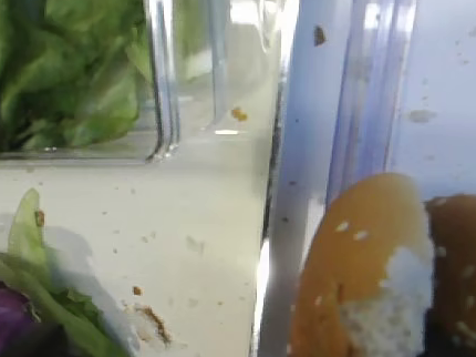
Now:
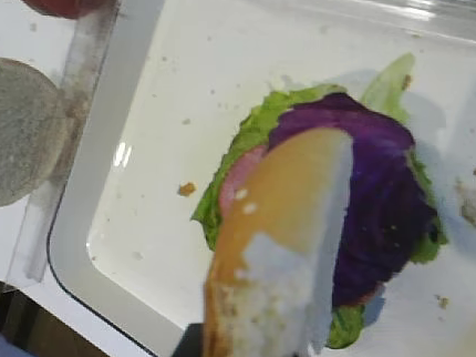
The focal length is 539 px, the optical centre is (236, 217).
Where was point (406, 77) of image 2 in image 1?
[36, 213]
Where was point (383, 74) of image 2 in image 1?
[16, 216]
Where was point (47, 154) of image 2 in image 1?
out of view
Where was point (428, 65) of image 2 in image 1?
[53, 196]
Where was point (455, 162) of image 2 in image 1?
[114, 286]
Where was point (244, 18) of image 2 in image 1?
out of view
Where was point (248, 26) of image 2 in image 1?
out of view
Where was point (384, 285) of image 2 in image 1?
out of view
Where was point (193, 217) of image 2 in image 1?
out of view
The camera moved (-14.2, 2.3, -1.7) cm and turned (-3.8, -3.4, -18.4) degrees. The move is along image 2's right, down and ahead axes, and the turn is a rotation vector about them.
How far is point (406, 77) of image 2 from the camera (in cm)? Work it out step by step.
Same point in image 1: (36, 213)
Lens distortion: small
Without the rotation = (36, 213) rotated by (3.8, 3.4, 18.4) degrees = (87, 121)
Disparity in x = 87 − 406 = -319 px
Pixels from centre = 87 − 236 = -149 px
Depth = (focal length × move right − pixels from centre × move ahead) / disparity = (539 × (-14.2) − (-149) × (-1.7)) / (-319) = (-7653.8 − 253.3) / (-319) = -7907.1 / (-319) = 24.8 cm
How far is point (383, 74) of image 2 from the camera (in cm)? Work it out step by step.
Same point in image 1: (16, 216)
Lens distortion: small
Without the rotation = (16, 216) rotated by (3.8, 3.4, 18.4) degrees = (68, 118)
Disparity in x = 68 − 383 = -315 px
Pixels from centre = 68 − 236 = -168 px
Depth = (focal length × move right − pixels from centre × move ahead) / disparity = (539 × (-14.2) − (-168) × (-1.7)) / (-315) = (-7653.8 − 285.6) / (-315) = -7939.4 / (-315) = 25.2 cm
